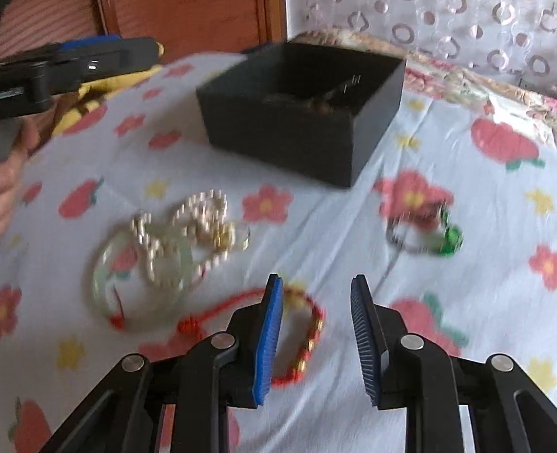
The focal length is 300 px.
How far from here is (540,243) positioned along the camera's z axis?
14.7cm

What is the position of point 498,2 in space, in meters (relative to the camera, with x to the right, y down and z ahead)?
(1.233, -1.304, 1.012)

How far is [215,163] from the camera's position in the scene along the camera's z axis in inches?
9.15

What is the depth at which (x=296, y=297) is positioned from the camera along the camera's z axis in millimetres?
153

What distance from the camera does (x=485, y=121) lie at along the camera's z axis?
0.24 m

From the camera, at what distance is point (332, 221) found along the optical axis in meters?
0.18

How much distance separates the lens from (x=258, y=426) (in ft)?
0.37

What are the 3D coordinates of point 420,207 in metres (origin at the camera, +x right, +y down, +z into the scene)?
(0.092, -0.012, 0.180)

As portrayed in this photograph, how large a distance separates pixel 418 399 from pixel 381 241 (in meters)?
0.12

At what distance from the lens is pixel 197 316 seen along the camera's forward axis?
0.15m

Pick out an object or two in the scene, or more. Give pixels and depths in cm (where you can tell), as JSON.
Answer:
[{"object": "flowered sheet", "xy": [488, 271], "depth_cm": 14.3}, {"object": "clear bangle", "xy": [122, 282]}, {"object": "black box", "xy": [303, 109], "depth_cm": 16.5}]

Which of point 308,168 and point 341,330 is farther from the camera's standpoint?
point 308,168

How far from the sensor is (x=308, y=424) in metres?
0.11

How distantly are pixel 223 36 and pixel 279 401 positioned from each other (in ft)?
4.04

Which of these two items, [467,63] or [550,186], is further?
[467,63]

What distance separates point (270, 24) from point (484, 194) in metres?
1.36

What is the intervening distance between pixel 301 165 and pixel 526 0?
6.421ft
